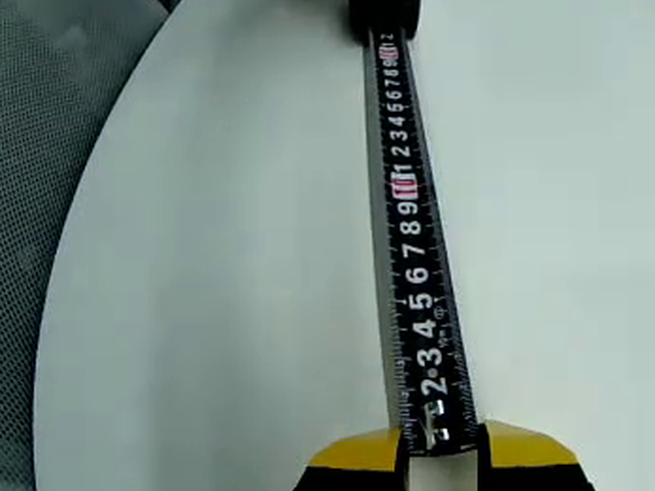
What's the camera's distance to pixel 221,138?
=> 21.6 cm
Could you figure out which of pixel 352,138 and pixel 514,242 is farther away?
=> pixel 352,138
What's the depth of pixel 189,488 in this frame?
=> 13.1 cm
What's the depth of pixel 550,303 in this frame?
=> 13.4 cm
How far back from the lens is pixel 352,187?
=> 17.9 cm
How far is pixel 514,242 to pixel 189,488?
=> 16.5 cm
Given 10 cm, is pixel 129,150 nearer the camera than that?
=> no
